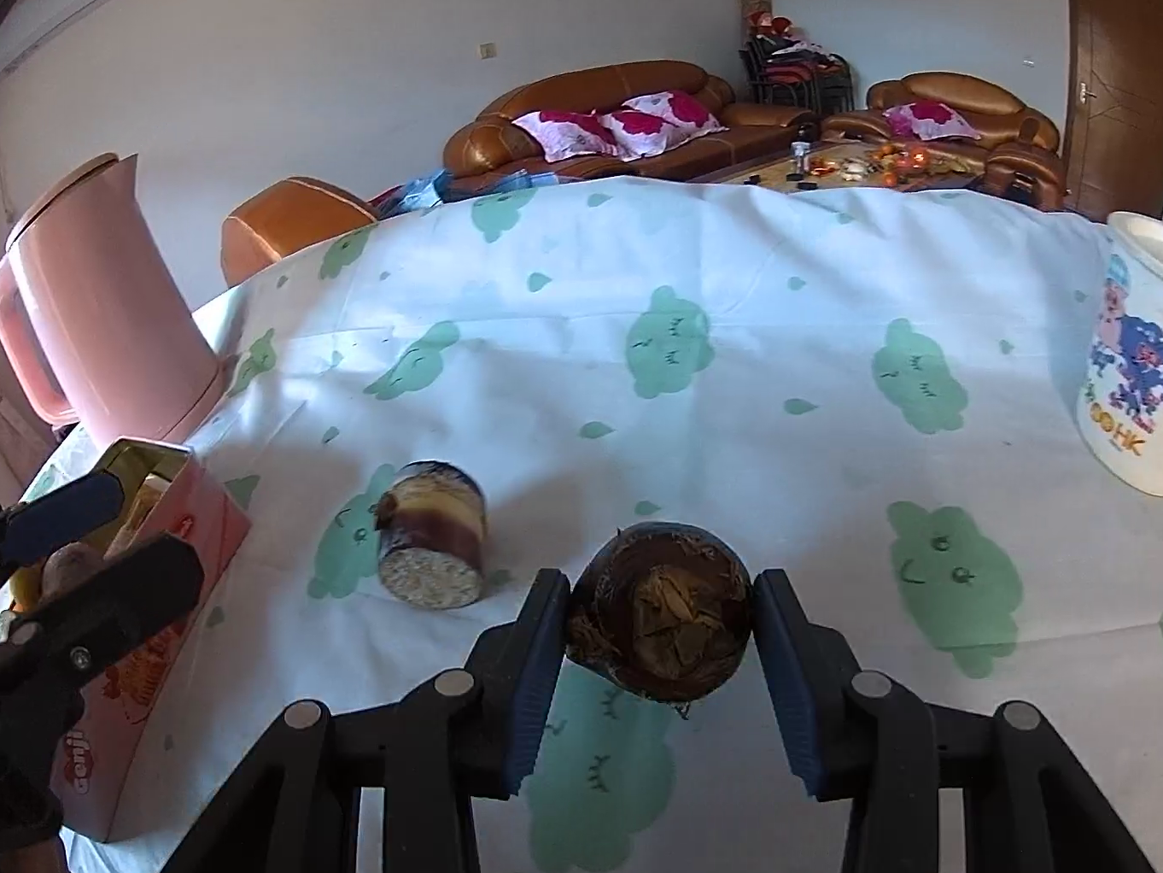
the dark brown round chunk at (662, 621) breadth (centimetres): 4.0
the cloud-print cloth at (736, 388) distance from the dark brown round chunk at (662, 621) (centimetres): 14.1
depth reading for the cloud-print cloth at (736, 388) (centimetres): 22.7
